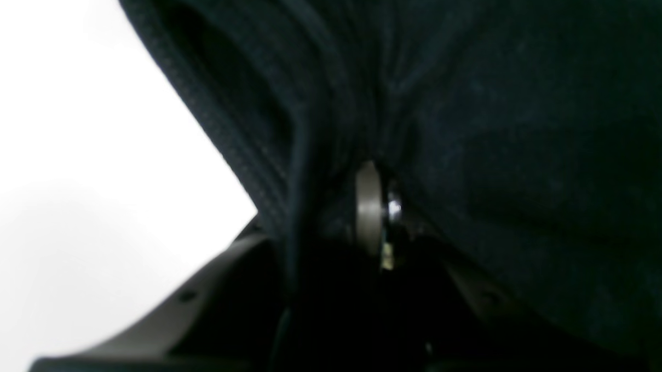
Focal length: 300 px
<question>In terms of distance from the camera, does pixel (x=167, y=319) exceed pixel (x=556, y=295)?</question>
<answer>Nope</answer>
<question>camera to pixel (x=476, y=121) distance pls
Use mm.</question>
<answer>Around 120 mm</answer>
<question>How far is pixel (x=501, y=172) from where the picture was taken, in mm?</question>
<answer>Around 120 mm</answer>
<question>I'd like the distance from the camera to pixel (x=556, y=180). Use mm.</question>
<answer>Around 121 mm</answer>
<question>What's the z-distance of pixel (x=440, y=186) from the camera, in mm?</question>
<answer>Around 122 mm</answer>
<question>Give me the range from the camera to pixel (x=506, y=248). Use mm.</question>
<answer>Around 126 mm</answer>
